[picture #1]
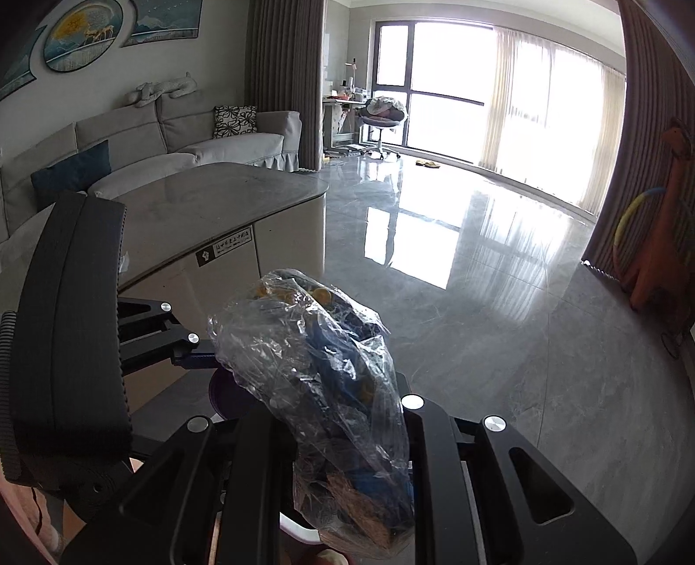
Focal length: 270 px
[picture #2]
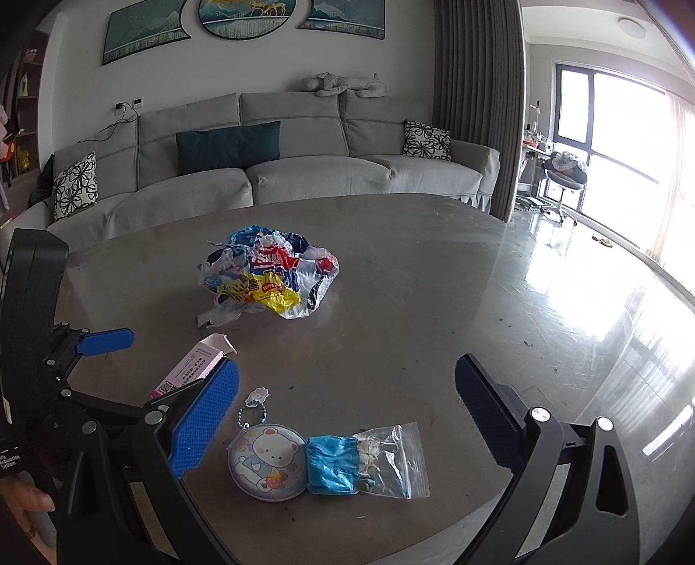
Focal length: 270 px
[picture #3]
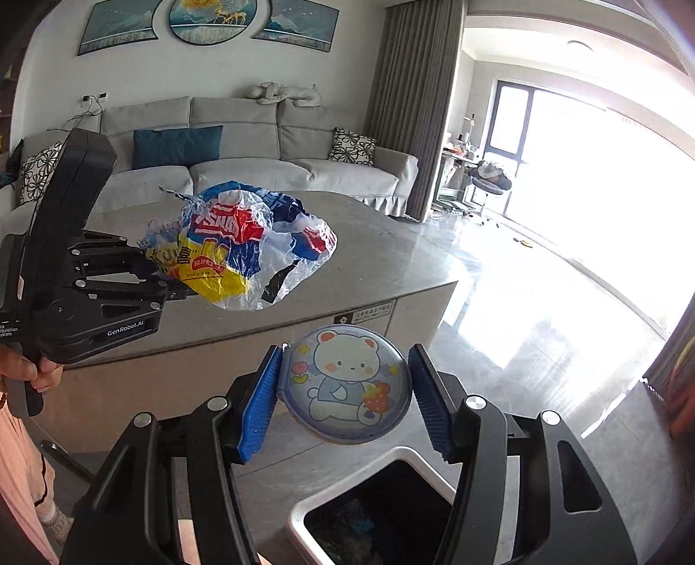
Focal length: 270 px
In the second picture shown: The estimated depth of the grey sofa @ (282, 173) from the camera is 117 cm.
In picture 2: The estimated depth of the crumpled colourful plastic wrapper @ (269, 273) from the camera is 24 cm.
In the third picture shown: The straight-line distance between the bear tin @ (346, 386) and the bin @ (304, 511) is 27 cm.
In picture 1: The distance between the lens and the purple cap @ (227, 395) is 14 cm.
